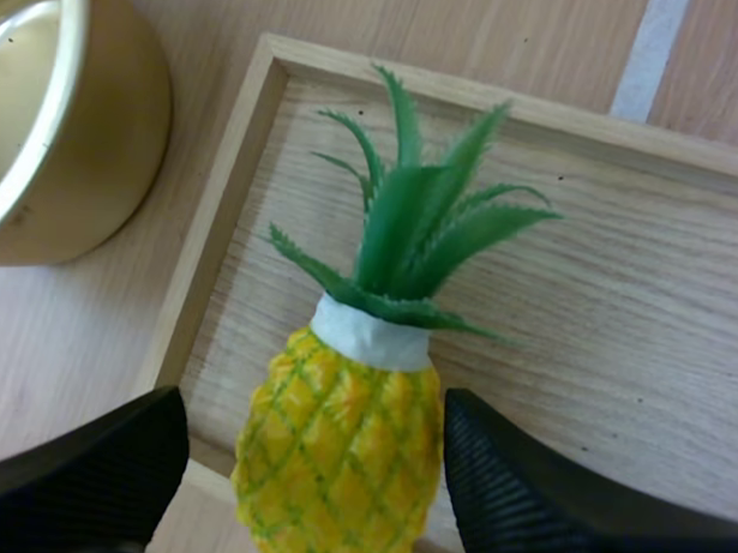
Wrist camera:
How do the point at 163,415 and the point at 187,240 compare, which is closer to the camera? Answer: the point at 163,415
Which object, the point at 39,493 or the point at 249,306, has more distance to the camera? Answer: the point at 249,306
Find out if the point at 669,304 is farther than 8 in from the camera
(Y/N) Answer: N
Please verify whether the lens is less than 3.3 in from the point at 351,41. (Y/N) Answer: N
